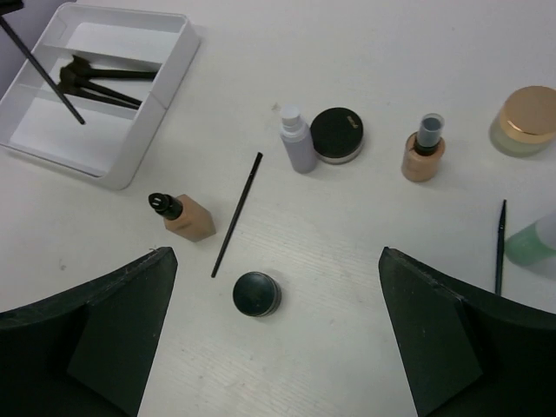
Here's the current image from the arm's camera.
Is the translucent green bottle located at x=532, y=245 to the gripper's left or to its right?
right
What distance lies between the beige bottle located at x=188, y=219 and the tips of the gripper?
23.1 centimetres
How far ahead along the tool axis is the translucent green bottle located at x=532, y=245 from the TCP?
8.0 centimetres
